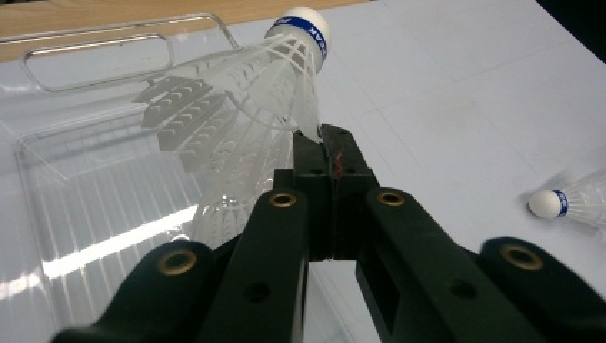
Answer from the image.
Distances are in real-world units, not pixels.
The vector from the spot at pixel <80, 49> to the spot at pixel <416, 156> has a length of 317 mm.
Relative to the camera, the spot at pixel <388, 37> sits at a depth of 373 mm.
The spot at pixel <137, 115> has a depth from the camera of 250 mm.
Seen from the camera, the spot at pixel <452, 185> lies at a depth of 287 mm.
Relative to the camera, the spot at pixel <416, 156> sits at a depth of 295 mm.
